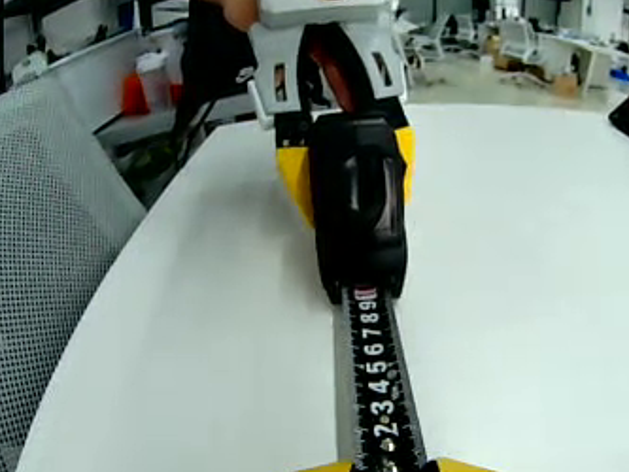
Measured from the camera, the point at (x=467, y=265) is 0.217 metres away.
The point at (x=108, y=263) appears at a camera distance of 0.298 metres.
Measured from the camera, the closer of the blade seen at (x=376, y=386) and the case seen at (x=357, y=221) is the blade.
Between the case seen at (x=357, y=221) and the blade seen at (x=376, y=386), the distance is 0.076 metres.
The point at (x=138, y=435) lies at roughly 0.147 metres from the camera.
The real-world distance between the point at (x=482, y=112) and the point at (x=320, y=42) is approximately 0.331 metres.
